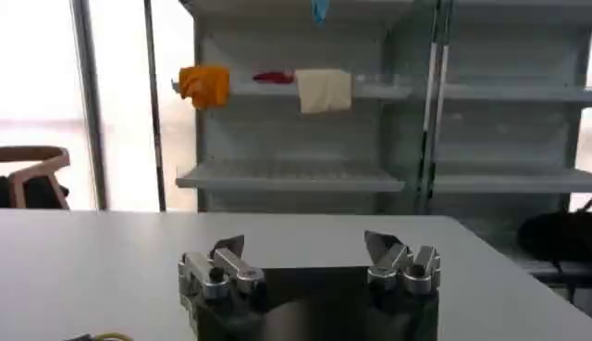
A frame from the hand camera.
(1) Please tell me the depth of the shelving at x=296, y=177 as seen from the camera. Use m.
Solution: 1.259 m from the camera.
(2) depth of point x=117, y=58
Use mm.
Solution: 1699 mm from the camera.
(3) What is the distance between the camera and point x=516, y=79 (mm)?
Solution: The camera is 1519 mm from point x=516, y=79.
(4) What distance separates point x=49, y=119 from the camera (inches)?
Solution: That's 70.7 in.
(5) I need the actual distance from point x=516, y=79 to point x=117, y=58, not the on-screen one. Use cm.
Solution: I get 211.9 cm.
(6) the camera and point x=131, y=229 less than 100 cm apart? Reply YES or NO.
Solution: YES
